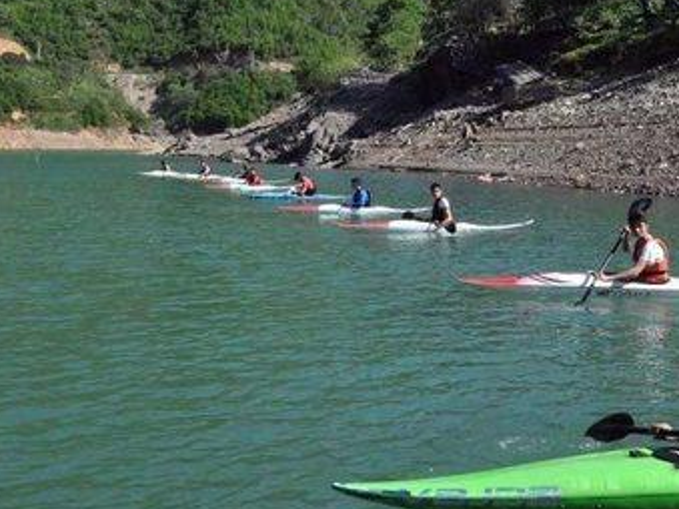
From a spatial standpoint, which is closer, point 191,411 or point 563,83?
point 191,411

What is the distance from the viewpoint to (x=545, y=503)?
7.78 metres

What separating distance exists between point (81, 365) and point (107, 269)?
339 inches

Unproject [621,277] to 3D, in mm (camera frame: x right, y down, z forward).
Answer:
(4505, 371, 17460)

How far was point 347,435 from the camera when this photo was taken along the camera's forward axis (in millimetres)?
10598

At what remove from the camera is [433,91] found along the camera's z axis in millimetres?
76390

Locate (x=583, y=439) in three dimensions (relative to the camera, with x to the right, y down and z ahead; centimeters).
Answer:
(230, 175, 1037)

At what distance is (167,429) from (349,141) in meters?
61.9

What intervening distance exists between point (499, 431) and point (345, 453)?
1.63 metres

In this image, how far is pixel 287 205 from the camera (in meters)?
37.0

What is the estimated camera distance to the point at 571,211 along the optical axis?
32857mm

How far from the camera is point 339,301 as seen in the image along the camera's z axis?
712 inches

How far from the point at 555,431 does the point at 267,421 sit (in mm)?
2820

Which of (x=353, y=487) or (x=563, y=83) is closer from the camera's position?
(x=353, y=487)

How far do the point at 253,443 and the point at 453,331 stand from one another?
18.9 feet

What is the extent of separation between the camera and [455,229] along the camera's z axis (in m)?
27.2

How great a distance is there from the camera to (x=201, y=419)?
11.1 meters

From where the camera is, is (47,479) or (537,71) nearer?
(47,479)

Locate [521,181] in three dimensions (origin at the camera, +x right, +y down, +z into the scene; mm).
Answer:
(7515, -3016, 45385)

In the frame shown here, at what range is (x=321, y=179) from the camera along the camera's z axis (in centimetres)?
5699

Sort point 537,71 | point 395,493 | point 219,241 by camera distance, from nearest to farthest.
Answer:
1. point 395,493
2. point 219,241
3. point 537,71

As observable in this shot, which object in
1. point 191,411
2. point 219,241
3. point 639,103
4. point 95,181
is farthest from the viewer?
point 95,181

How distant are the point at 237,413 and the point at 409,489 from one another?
403cm
